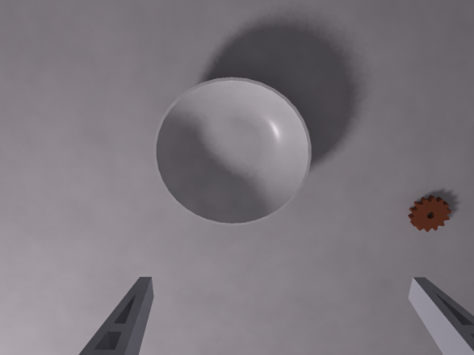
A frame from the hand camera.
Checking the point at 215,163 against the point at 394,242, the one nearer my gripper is the point at 215,163.
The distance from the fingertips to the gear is 35 cm.
